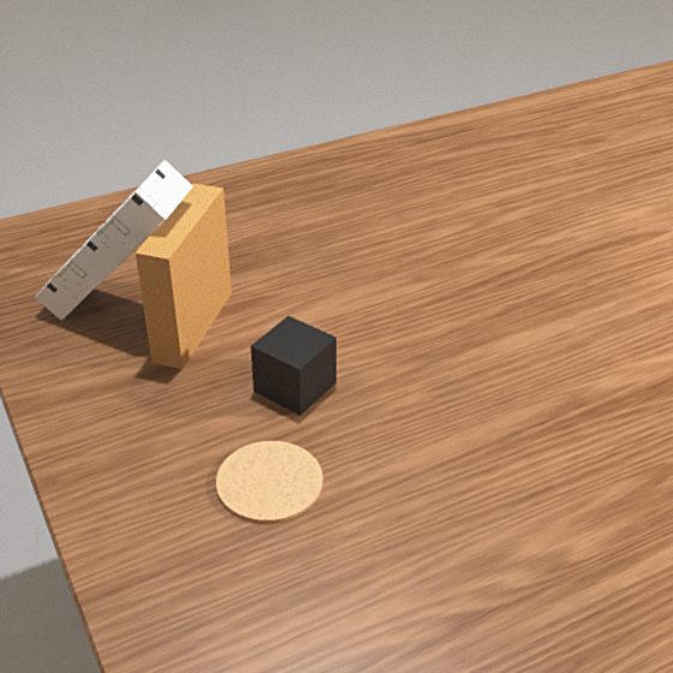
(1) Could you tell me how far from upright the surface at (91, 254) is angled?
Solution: 0 degrees.
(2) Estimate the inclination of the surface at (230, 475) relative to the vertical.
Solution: 90 degrees.
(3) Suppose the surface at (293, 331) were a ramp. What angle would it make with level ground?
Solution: 0 degrees.
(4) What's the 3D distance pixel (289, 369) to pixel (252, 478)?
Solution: 10.2 centimeters.
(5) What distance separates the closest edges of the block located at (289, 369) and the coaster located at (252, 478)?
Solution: 3.9 centimeters.
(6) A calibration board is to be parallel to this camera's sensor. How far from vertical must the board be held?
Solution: 39 degrees.
